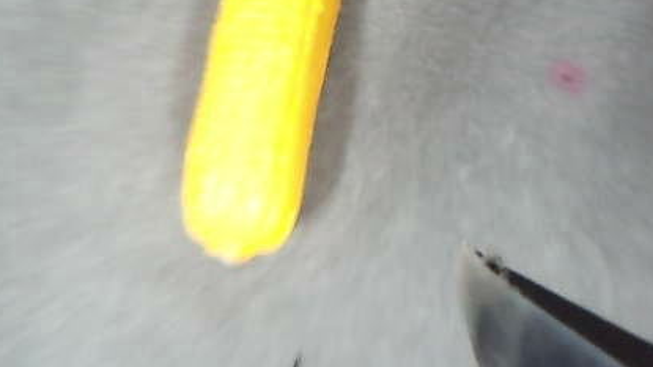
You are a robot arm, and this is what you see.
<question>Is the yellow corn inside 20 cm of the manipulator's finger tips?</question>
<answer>yes</answer>
